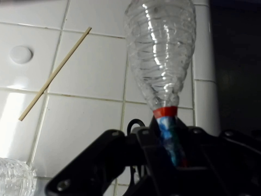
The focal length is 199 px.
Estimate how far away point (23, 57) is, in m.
0.311
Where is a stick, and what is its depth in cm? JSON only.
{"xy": [54, 73], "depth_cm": 30.5}
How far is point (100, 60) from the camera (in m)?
0.320
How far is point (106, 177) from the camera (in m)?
0.107
